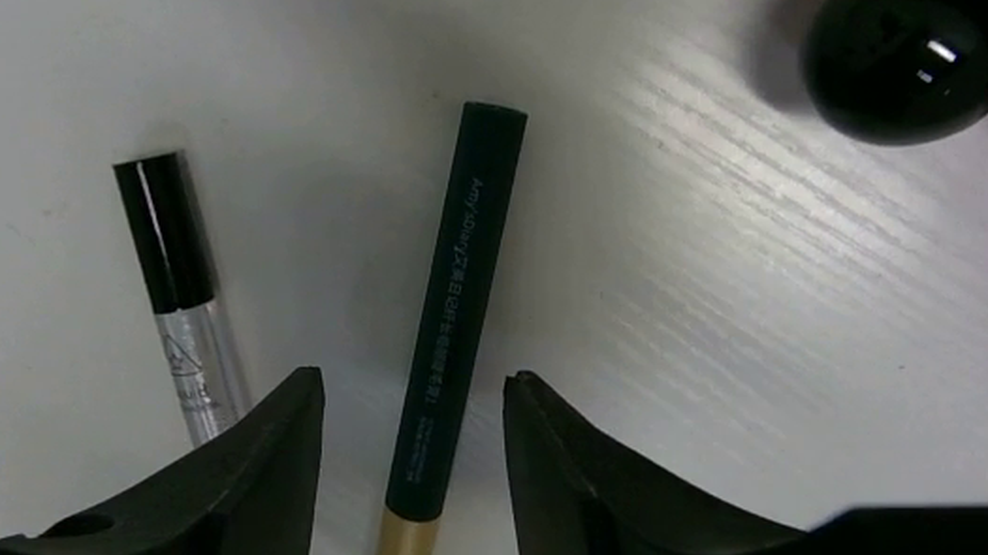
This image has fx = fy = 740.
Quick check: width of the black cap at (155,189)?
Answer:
Roughly 1.5 cm.
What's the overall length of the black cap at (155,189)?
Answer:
Roughly 3.3 cm.
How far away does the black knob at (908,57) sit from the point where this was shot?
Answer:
Roughly 10.6 cm.
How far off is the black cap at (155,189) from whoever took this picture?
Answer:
Roughly 15.7 cm.
